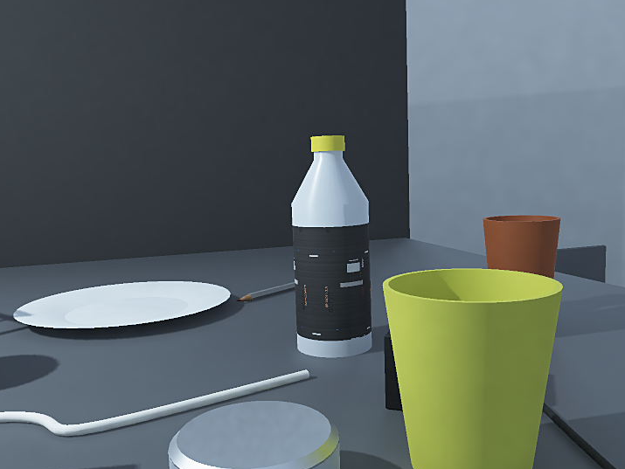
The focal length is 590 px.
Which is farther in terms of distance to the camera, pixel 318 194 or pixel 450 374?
pixel 318 194

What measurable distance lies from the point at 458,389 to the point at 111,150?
1025 millimetres

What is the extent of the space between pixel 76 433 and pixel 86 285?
57.3 centimetres

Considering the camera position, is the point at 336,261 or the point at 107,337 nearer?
the point at 336,261

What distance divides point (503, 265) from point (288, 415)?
30.2 centimetres

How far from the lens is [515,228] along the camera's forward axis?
1.721 feet

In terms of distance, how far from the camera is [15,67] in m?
1.10

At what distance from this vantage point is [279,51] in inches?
48.79

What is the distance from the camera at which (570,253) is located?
6.146 ft

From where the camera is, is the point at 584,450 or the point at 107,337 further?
the point at 107,337

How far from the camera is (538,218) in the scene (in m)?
0.57

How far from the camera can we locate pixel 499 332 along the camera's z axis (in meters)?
0.27

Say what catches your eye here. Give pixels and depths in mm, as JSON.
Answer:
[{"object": "pencil", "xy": [267, 293], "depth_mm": 768}, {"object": "cup", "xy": [472, 371], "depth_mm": 276}, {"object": "bottle", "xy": [331, 257], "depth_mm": 505}]

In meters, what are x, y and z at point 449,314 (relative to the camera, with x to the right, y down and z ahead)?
(0.064, 0.037, 0.273)

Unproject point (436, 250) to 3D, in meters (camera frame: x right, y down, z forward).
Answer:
(0.241, 0.031, 1.144)

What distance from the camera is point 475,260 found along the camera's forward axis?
3.292 feet

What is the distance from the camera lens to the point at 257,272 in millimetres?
963

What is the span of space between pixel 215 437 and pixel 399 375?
0.329 ft
